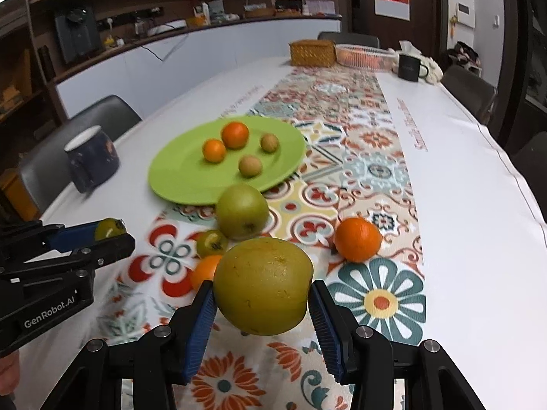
In a nearest-first ordering of the large yellow-green fruit near x=262, y=279 and the small orange near x=357, y=237 by distance from the camera, would placing the small orange near x=357, y=237 first be wrong or correct?
=> wrong
Would it be false to say the small orange near x=357, y=237 is to the right of the larger orange near x=204, y=272 from the camera's view?
=> no
If someone meant to list the large yellow-green fruit near x=262, y=279 and the small orange near x=357, y=237 from left to right but mistakenly went right to left, which would they name first, the large yellow-green fruit near x=262, y=279 or the small orange near x=357, y=237?
=> the small orange
